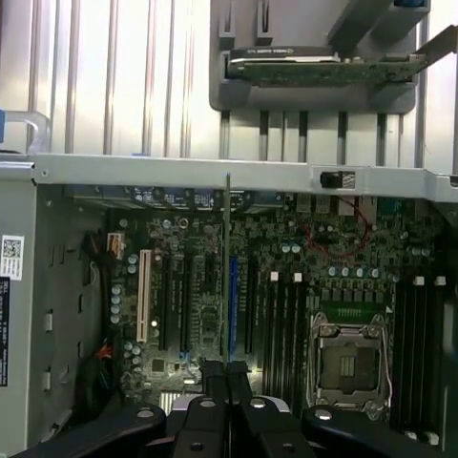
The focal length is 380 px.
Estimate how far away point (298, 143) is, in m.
0.383
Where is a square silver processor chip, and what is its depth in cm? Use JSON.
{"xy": [349, 377], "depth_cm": 35.9}
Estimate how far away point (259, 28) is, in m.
0.356
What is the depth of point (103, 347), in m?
0.332
